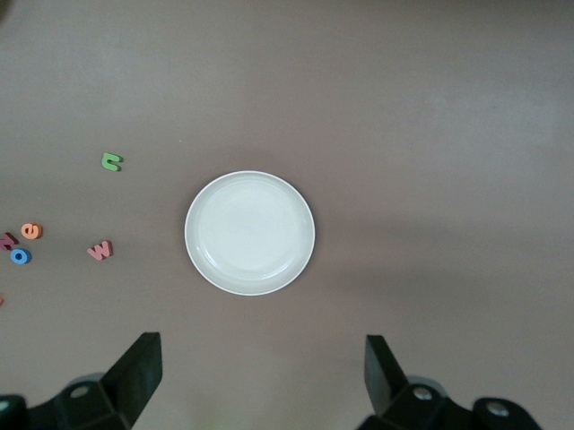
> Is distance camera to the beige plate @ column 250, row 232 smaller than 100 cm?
Yep.
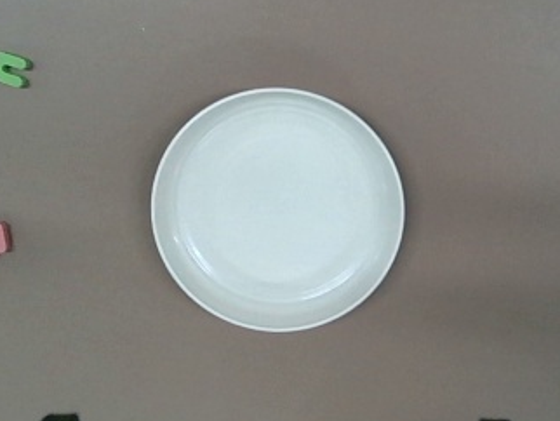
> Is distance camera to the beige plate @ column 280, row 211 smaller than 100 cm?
Yep.
